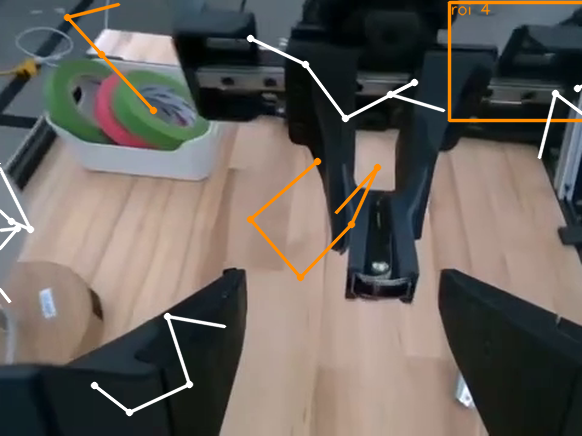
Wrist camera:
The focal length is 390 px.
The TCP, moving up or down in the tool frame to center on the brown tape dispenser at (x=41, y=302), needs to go 0.149 metres down.
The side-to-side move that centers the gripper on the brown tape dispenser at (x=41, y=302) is 0.276 metres left.
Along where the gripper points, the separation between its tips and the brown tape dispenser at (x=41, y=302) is 0.234 metres.
